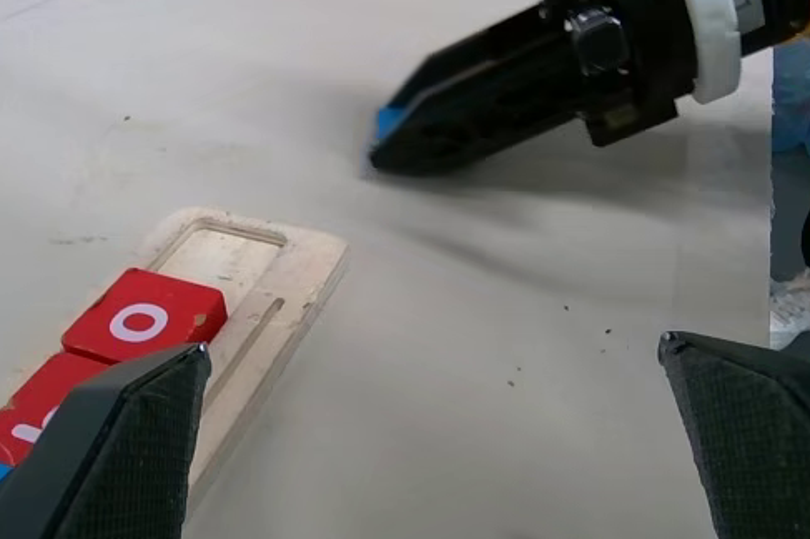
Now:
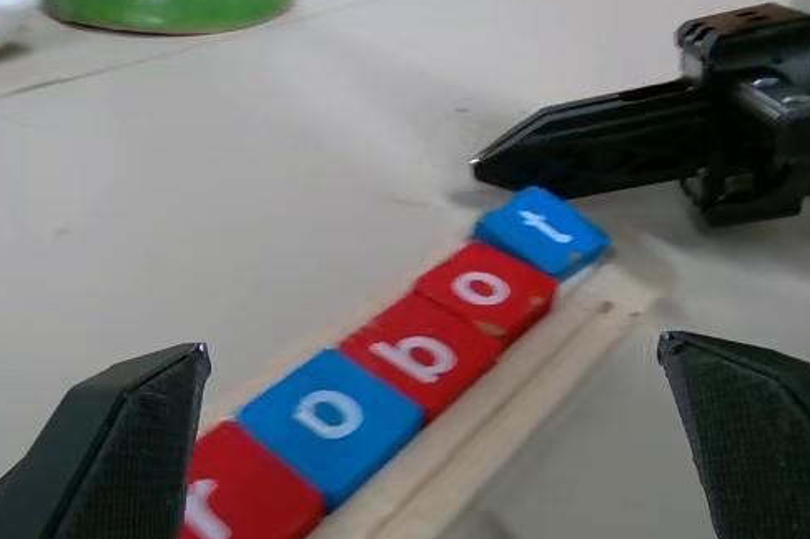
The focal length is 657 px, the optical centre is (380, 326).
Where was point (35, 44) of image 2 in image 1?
out of view
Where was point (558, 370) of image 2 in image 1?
[230, 390]
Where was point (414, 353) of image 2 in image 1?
hidden
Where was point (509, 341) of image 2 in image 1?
hidden
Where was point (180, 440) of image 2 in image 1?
on the gripper
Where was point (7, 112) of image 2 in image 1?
out of view
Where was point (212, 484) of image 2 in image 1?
out of view
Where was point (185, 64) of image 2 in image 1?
out of view
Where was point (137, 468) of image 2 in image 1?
on the gripper
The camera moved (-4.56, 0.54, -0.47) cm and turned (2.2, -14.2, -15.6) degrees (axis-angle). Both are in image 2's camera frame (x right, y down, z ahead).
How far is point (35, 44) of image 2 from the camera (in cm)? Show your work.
In image 1: out of view, so can't triangulate
Depth ≈ 31.7 cm
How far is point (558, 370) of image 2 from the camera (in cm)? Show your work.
In image 1: (230, 390)
Lens distortion: small
With the camera's turn undone = (230, 390) rotated by (-2.2, 14.2, 15.6) degrees = (378, 393)
Shift in x = 378 − 558 = -180 px
Pixels from centre = 378 − 380 = -2 px
Depth = (focal length × move right − pixels from centre × move ahead) / shift = (657 × (-4.56) − (-2) × (-0.47)) / (-180) = (-2995.92 − 0.94) / (-180) = -2996.86 / (-180) = 16.6 cm
